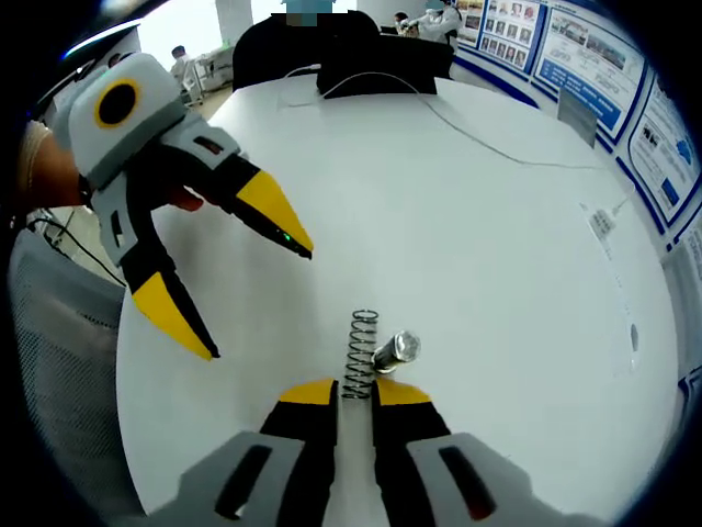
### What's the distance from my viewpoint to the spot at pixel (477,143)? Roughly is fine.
about 0.25 m

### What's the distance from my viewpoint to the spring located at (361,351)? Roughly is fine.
about 0.13 m

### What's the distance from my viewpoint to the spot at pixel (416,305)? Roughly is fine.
about 0.15 m

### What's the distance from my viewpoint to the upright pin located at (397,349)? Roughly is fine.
about 0.08 m

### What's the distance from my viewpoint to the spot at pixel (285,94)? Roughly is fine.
about 0.33 m

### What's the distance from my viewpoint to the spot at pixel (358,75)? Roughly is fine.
about 0.29 m

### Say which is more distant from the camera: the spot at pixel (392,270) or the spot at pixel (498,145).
the spot at pixel (498,145)

